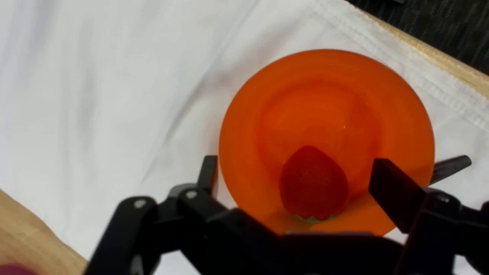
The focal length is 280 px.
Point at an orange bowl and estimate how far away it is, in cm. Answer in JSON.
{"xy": [320, 65], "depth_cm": 16.7}
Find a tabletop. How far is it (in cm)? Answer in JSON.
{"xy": [23, 225], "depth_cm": 29.6}
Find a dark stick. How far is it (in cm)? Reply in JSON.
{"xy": [452, 168], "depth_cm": 19.0}
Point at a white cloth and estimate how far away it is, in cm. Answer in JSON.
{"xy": [114, 95], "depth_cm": 23.5}
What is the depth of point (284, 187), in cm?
18.8
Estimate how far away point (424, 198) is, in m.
0.117
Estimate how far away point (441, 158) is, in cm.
19.2
